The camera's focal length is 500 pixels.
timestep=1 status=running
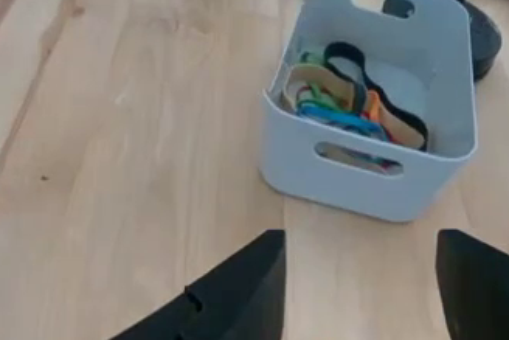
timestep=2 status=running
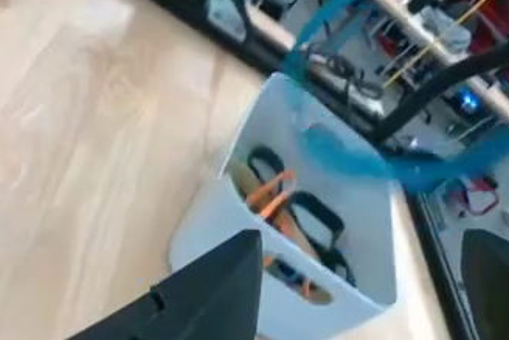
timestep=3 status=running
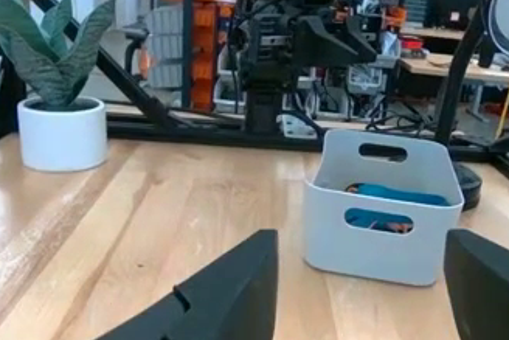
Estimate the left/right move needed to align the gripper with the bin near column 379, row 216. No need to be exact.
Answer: 5 cm right
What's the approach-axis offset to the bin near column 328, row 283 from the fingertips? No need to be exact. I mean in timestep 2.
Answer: 16 cm
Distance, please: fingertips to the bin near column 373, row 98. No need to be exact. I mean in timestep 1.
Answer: 31 cm
